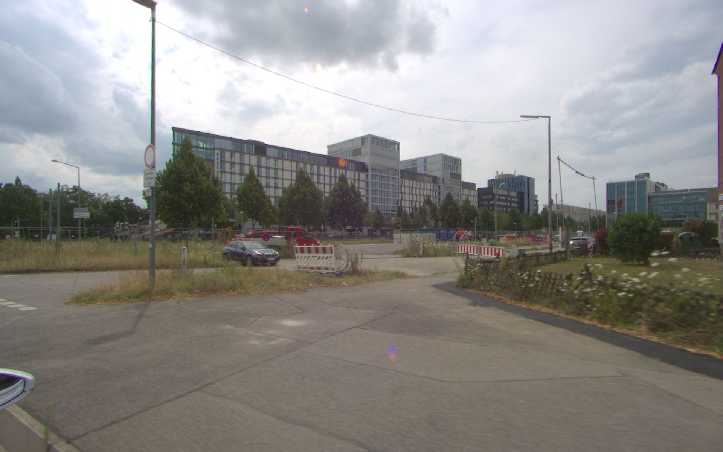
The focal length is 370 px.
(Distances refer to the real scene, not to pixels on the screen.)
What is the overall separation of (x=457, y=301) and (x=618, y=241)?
1064cm

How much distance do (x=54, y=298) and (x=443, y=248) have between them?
93.1 feet

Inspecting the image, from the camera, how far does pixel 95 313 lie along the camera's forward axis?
282 inches

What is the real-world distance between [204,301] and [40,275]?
1228 cm

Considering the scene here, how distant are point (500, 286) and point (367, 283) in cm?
430

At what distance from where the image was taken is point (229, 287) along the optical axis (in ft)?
31.0

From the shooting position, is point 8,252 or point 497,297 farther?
point 8,252

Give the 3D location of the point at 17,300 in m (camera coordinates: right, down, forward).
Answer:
(-8.66, 1.63, 9.29)

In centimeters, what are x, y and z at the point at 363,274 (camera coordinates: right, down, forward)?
(5, 147, 1357)

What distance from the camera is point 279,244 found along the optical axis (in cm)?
3016

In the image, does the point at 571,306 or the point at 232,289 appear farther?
the point at 232,289

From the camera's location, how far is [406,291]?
9921mm

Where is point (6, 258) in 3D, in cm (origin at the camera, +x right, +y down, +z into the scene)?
(-1624, 113, 1692)

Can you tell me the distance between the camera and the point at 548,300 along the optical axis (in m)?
7.35

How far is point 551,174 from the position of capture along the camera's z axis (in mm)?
17968

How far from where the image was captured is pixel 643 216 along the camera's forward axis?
14514mm

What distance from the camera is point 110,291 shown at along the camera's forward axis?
361 inches

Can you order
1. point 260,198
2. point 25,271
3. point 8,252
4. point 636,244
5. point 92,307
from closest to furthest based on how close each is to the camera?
point 92,307
point 636,244
point 25,271
point 8,252
point 260,198

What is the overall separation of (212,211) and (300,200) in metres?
14.5

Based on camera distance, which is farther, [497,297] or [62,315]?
[497,297]

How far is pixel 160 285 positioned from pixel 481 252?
72.5 feet

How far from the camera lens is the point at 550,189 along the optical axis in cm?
1798

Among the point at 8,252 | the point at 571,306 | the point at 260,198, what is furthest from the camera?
the point at 260,198
